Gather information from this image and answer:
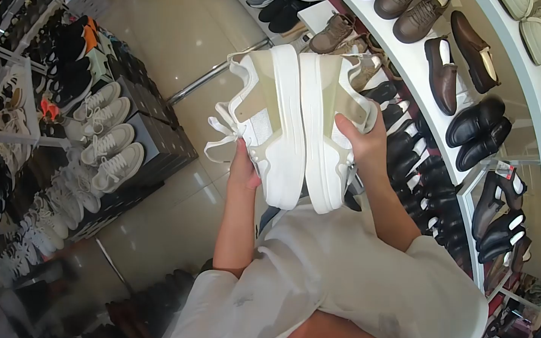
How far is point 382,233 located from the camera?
35.5cm

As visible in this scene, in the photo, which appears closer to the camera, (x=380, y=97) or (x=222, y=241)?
(x=222, y=241)

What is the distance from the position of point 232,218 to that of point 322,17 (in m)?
1.008

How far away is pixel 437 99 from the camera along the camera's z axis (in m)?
0.569

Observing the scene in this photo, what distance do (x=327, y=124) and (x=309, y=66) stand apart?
0.101m

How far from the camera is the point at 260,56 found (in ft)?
1.131

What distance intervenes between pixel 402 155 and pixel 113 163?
117.5cm

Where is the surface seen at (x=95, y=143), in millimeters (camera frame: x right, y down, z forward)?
(-691, -83, 728)

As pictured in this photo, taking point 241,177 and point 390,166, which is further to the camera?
point 390,166

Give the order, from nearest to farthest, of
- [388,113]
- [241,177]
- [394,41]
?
[241,177], [394,41], [388,113]

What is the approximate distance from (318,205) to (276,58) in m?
0.245

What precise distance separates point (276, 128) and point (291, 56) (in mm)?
122

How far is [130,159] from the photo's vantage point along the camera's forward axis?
0.785m

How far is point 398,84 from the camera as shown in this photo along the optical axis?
0.917 meters

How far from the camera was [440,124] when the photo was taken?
58.6cm

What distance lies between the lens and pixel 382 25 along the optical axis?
57.1 centimetres

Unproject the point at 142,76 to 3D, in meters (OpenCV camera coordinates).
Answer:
(-0.784, -0.551, 1.191)

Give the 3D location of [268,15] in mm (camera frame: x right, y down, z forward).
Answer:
(0, -796, 1019)

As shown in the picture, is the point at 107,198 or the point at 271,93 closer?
the point at 271,93

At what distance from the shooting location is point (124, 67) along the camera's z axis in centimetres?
99.1

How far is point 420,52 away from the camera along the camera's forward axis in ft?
1.891

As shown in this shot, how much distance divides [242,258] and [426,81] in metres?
0.723

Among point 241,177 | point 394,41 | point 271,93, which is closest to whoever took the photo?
point 271,93
